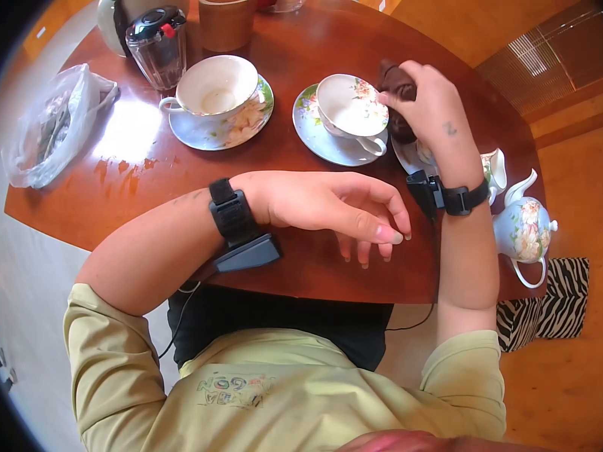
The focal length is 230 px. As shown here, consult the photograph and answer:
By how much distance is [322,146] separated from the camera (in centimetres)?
31.0

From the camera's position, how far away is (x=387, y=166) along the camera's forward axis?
1.075ft

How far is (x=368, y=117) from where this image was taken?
304 mm

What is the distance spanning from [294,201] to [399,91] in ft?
0.640

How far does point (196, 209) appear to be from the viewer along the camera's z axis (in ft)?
0.656

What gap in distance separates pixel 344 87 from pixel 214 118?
19.0cm

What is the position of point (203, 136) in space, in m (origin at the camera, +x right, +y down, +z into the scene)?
(-0.135, -0.120, 0.278)

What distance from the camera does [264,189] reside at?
0.670 feet

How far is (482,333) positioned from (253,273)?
336 millimetres

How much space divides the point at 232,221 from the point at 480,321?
1.194 ft

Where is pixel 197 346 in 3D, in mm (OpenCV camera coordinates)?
(-217, 239, 391)

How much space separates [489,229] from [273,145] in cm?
31.4

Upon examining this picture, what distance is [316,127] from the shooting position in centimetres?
31.6

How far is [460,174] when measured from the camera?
0.200 metres

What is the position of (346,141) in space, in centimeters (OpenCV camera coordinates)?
(6.3, -12.3, 31.6)

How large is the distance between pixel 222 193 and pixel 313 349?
11.47 inches

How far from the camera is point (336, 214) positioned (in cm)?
18.6

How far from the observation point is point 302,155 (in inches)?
12.73
